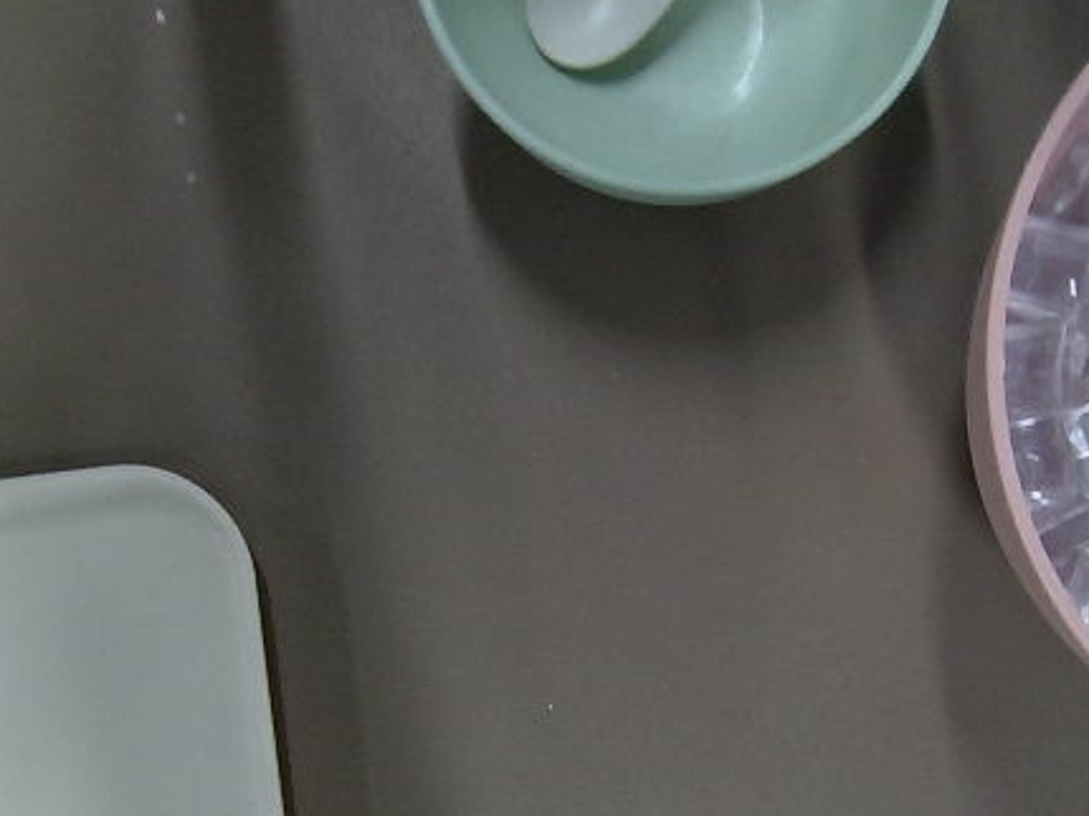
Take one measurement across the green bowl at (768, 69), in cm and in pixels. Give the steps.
Real size ≈ 10.7 cm
Edge pixels: (464, 88), (902, 88)
Size in pixels = 902 − 464 = 438 px
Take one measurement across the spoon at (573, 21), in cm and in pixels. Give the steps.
Real size ≈ 3.6 cm
Edge pixels: (528, 21), (657, 21)
Size in pixels = 657 − 528 = 129 px
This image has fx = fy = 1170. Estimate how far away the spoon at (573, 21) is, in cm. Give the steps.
Distance = focal length × real size ÷ size in pixels = 1170 × 3.6 ÷ 129 = 32.7 cm
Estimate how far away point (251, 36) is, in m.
0.339
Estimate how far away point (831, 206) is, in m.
0.341
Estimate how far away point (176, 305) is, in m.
0.339
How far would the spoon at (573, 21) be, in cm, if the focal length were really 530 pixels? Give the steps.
Distance = focal length × real size ÷ size in pixels = 530 × 3.6 ÷ 129 = 14.8 cm
